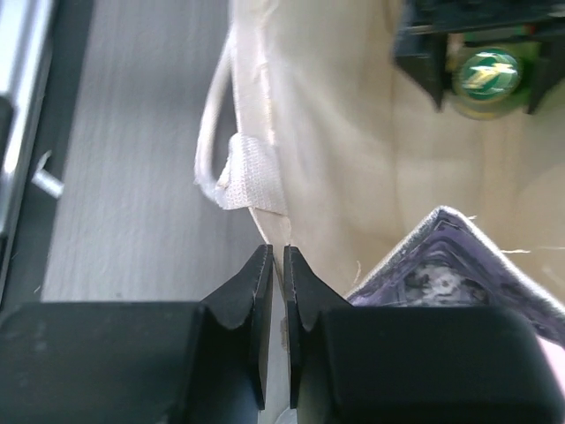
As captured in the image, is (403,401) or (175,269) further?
(175,269)

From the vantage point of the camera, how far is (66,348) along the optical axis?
1.25 inches

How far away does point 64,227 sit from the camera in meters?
0.319

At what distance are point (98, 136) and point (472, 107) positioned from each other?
32.8 centimetres

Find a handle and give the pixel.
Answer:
[251, 171]

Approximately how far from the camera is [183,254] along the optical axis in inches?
13.40

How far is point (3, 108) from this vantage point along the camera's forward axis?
31.5 centimetres

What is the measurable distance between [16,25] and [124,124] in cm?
14.0

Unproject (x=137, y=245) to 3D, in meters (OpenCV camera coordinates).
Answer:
(-0.141, 0.032, 0.332)

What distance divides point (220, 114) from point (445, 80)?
0.236m

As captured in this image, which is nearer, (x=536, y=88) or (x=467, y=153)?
(x=536, y=88)

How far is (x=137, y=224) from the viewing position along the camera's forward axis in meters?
0.335

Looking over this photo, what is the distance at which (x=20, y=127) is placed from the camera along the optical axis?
325 millimetres

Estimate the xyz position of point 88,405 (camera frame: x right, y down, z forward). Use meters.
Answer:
(-0.016, 0.016, 0.029)

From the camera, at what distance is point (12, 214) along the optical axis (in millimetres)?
315

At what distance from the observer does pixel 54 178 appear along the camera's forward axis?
0.334 m

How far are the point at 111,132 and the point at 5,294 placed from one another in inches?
7.00
